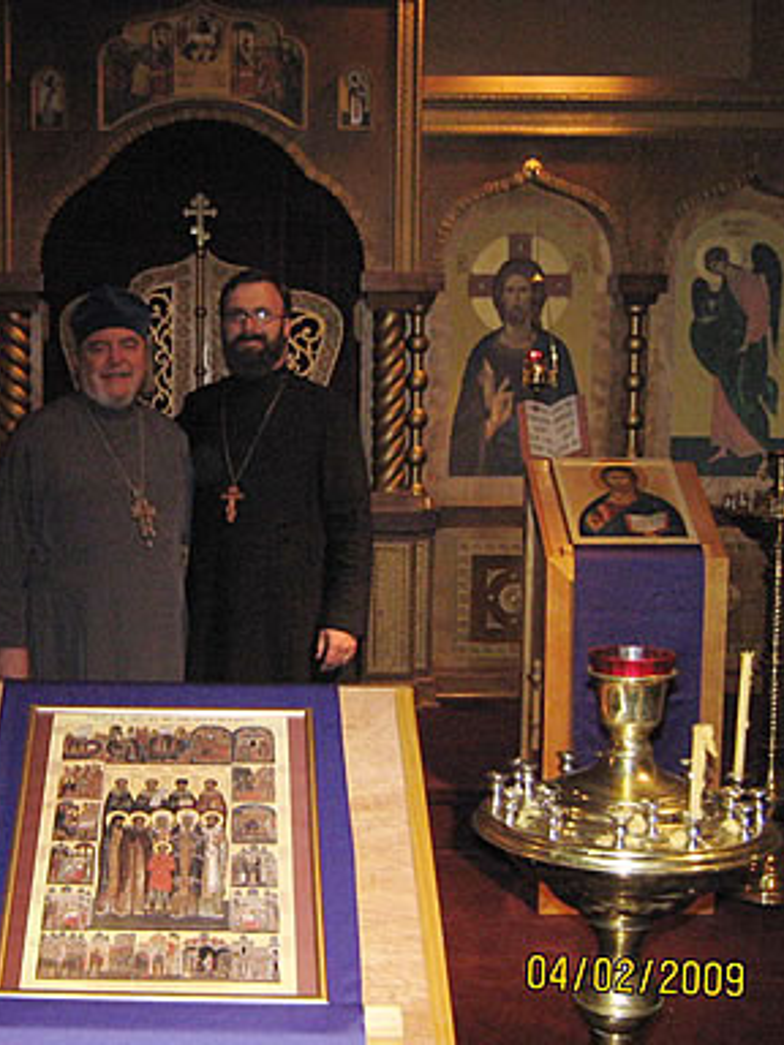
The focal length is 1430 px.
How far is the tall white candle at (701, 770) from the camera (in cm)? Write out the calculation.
Edge pixels: (706, 723), (697, 819)
Physical size ≈ 13.1 cm
Size in pixels = √((706 - 697)² + (819 - 723)²) = 96 px
Depth = focal length × physical size / size in pixels = 1430 × 13.1 / 96 = 195.1 cm
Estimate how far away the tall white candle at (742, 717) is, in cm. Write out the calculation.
Edge pixels: (748, 650), (737, 784)
Physical size ≈ 19.8 cm
Size in pixels = √((748 - 737)² + (784 - 650)²) = 134 px
Depth = focal length × physical size / size in pixels = 1430 × 19.8 / 134 = 211.3 cm
